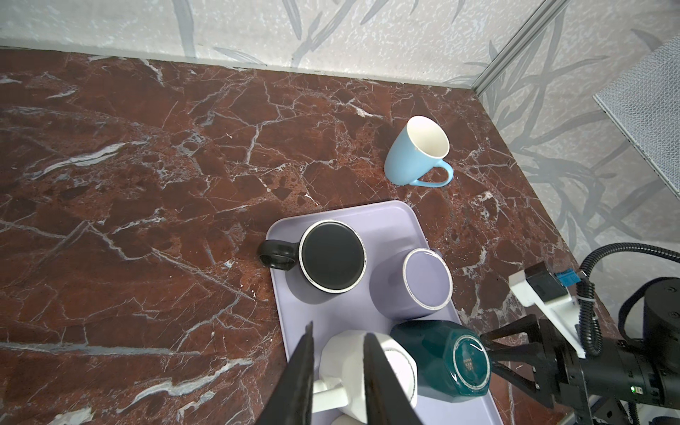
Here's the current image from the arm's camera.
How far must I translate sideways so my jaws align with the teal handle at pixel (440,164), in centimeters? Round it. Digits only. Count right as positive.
+17
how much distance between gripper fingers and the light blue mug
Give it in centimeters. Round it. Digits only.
36
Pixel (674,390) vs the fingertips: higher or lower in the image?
lower
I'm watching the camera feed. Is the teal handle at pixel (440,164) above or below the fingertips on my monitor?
above
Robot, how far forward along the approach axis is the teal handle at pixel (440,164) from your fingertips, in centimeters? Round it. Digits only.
33
